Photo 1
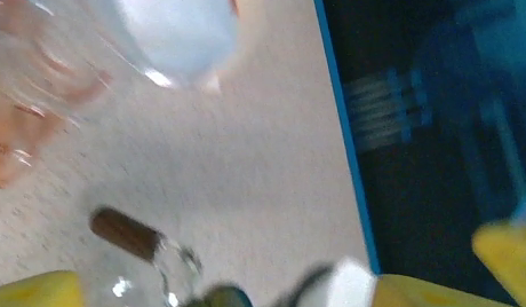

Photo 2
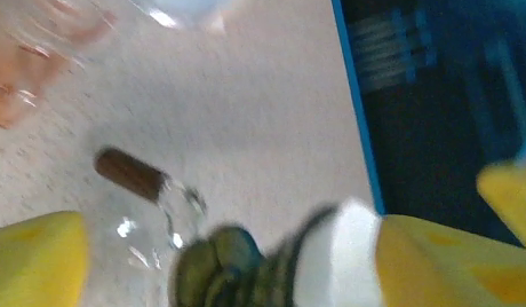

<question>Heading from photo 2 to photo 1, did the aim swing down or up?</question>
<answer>up</answer>
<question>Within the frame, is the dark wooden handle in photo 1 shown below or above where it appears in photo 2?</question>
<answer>below</answer>
